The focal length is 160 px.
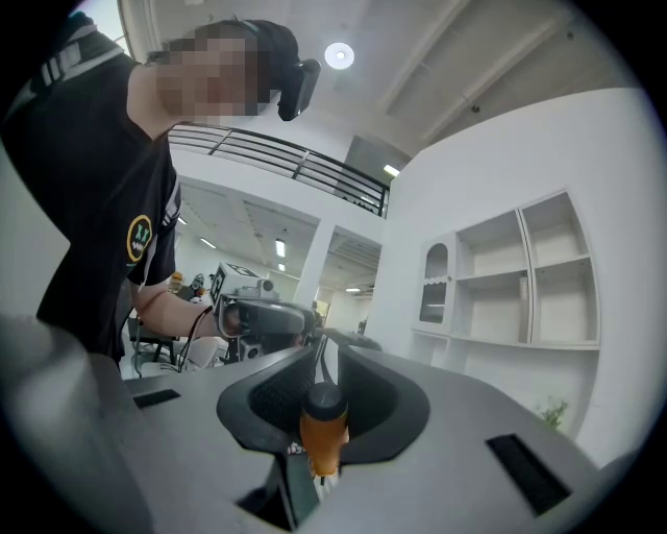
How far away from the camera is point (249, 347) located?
0.608ft

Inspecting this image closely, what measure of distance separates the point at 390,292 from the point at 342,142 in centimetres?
302.4

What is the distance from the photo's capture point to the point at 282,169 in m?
2.090

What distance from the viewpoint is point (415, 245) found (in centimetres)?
151.0

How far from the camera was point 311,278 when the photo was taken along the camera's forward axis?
70.78 inches

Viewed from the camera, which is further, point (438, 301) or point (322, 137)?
point (322, 137)

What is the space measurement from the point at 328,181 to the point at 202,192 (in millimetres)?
2167

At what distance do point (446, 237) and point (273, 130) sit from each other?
327.5 cm

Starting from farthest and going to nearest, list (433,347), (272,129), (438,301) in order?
(272,129), (433,347), (438,301)

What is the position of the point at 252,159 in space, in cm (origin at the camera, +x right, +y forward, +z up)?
(-119.1, 192.9, 166.0)

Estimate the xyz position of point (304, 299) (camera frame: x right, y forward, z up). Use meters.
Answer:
(-0.310, 1.742, -0.338)

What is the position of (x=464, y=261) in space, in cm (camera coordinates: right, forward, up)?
(80.3, 79.7, 5.3)

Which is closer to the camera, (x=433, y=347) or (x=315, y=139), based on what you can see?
(x=433, y=347)

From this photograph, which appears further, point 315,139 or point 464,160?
point 315,139

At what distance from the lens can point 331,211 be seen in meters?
1.988

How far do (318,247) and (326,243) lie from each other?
0.389ft

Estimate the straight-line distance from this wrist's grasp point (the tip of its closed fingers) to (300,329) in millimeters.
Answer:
58

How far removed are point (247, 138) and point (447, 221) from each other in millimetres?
2958

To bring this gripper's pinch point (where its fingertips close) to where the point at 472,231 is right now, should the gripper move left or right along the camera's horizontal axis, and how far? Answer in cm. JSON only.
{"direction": "right", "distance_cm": 85.1}

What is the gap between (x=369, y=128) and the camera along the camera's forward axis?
111.57 inches

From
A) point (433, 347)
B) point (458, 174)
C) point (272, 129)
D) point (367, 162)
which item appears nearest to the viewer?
point (433, 347)

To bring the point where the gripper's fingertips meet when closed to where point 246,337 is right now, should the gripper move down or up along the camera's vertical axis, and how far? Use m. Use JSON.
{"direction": "down", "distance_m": 0.041}

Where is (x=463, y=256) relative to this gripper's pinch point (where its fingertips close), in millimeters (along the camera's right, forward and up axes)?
(807, 695, 138)

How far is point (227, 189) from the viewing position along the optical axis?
1747mm

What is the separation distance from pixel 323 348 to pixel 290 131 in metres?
3.520

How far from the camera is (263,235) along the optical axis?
3.248 metres

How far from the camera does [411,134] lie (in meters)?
3.020
